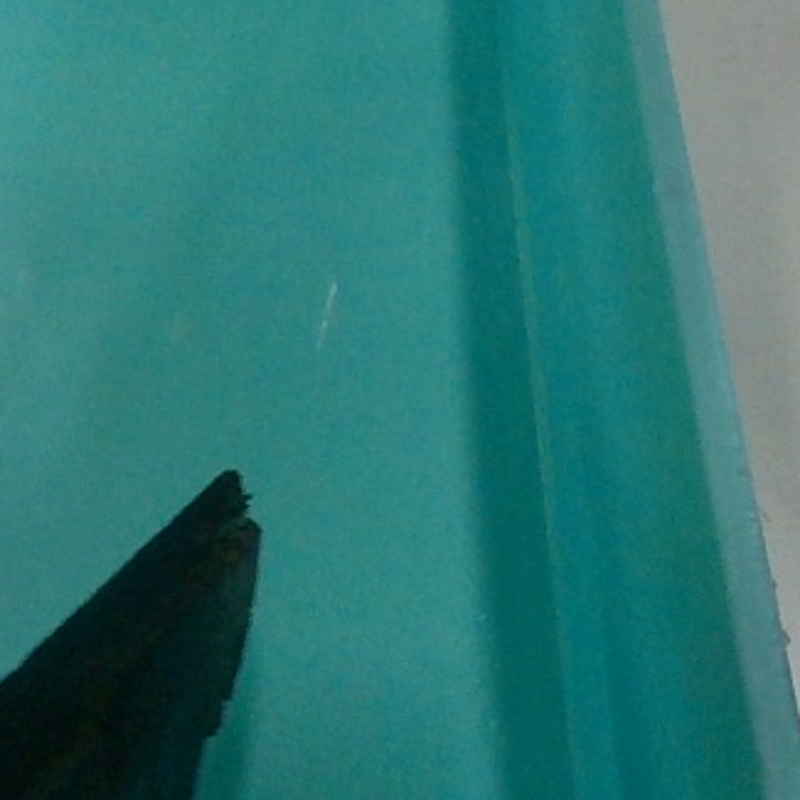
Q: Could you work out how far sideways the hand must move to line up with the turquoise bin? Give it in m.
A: left by 0.074 metres
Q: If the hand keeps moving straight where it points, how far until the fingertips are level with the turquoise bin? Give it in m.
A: ~0.131 metres
